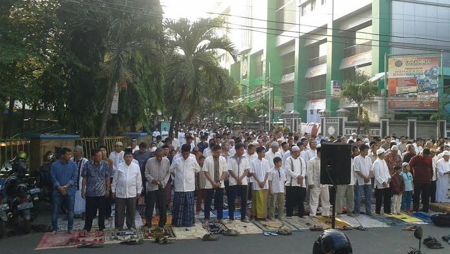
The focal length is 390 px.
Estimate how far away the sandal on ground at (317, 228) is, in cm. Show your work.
Edge pixels: (309, 228), (324, 228)
Actual size ~ 33.2 cm
Size in the image = 324 - 309 = 15 px
Distance = focal length * actual size / size in the image = 390 * 33.2 / 15 = 863.2 cm
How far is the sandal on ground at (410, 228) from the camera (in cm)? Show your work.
Edge pixels: (402, 228), (416, 228)
Actual size ~ 30.1 cm
Size in the image = 416 - 402 = 14 px
Distance = focal length * actual size / size in the image = 390 * 30.1 / 14 = 838.5 cm
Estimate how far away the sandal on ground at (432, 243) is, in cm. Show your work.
Edge pixels: (427, 236), (442, 248)
Actual size ~ 36.4 cm
Size in the image = sqrt((442 - 427)**2 + (248 - 236)**2) = 19 px
Distance = focal length * actual size / size in the image = 390 * 36.4 / 19 = 747.2 cm
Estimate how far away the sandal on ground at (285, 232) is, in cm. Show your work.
Edge pixels: (276, 232), (292, 233)
Actual size ~ 31.4 cm
Size in the image = sqrt((292 - 276)**2 + (233 - 232)**2) = 16 px
Distance = focal length * actual size / size in the image = 390 * 31.4 / 16 = 765.4 cm
